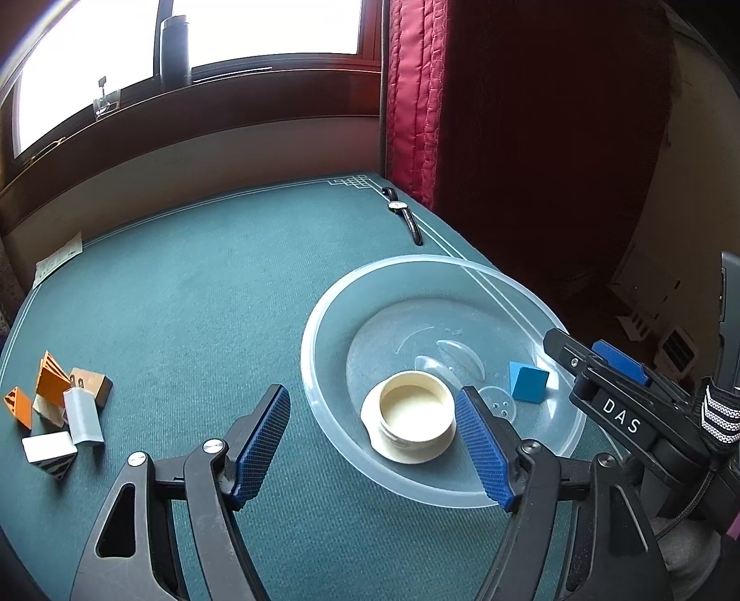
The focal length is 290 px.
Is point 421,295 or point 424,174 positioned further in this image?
point 424,174

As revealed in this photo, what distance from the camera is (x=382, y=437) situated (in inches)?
6.67

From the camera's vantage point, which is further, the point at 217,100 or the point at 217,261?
the point at 217,100

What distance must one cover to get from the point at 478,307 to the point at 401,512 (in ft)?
0.69

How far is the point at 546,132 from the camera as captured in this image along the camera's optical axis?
0.41m

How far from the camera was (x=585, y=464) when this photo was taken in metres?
0.06

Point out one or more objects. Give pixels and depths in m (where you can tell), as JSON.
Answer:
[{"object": "paper slip", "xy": [58, 263]}, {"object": "dark flask", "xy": [174, 44]}, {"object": "red curtain", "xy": [416, 93], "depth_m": 0.362}, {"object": "wristwatch", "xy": [404, 214], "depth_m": 0.388}, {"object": "clear plastic bowl", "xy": [323, 407]}, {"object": "blue cube", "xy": [527, 381], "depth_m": 0.205}]

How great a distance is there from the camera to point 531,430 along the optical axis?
18.5 centimetres

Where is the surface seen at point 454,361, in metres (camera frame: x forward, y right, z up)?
(0.231, 0.072, -0.040)

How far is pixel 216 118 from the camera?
39.7 centimetres

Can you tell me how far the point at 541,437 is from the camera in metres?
0.18

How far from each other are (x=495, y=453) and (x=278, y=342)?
20.1cm

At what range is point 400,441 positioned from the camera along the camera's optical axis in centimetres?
16.0

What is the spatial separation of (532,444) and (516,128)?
52.8 centimetres

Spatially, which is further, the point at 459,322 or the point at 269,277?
the point at 269,277

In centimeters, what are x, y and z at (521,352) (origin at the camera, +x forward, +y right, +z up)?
(24.2, 14.4, -3.8)

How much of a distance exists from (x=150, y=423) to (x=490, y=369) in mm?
288

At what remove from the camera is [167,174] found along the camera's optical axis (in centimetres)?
41.4
